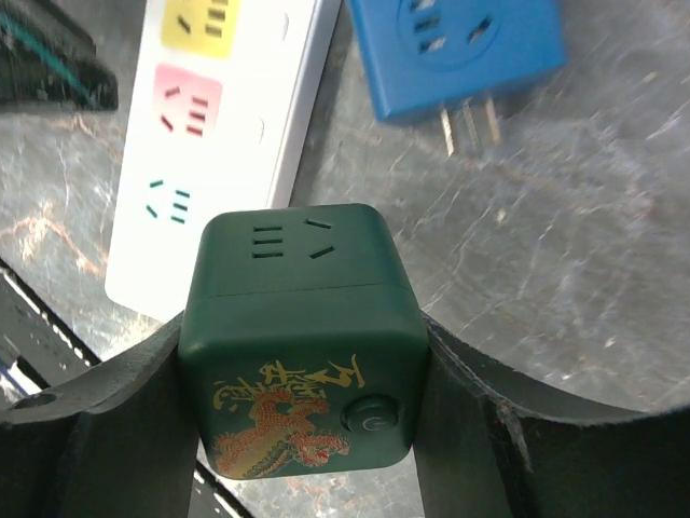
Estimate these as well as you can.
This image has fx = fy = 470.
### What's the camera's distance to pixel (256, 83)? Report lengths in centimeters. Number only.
19.0

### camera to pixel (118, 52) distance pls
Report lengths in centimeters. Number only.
23.3

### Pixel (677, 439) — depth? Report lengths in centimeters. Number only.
4.4

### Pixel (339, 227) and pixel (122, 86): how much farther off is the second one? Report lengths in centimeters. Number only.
10.6

